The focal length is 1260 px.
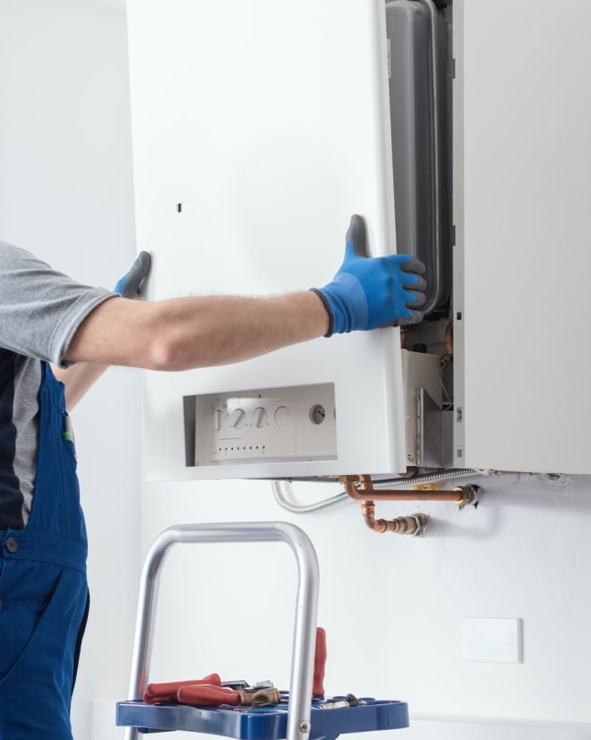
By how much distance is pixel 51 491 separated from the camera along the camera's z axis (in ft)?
5.82

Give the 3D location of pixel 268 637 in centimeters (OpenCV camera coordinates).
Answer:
(-6, 56, 264)

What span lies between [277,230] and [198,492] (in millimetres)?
1030

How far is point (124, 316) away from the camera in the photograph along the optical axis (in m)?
1.59

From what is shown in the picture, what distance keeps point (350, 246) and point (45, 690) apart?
742 mm

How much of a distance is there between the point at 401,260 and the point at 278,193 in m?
0.25

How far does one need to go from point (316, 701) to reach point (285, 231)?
697mm

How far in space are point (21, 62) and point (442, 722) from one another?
1.61 meters

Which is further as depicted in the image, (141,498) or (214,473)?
(141,498)

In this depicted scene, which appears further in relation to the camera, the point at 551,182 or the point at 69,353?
the point at 551,182

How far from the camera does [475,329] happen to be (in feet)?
6.25

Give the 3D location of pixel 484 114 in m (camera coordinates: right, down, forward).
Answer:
(0.29, -0.39, 1.93)

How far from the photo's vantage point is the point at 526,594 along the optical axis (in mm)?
2292

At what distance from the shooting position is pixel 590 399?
6.84ft

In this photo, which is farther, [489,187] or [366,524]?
[366,524]

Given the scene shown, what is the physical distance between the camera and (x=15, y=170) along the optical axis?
2.69 metres

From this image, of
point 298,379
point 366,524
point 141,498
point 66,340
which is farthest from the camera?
point 141,498

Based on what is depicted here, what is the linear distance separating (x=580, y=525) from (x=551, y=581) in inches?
4.6

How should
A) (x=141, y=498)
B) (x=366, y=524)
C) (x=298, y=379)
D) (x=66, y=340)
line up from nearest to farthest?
(x=66, y=340)
(x=298, y=379)
(x=366, y=524)
(x=141, y=498)

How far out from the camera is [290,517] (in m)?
2.62

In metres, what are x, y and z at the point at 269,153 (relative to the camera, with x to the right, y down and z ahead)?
(-0.04, -0.33, 1.93)

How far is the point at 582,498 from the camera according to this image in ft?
7.33

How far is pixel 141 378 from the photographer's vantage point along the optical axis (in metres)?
3.01
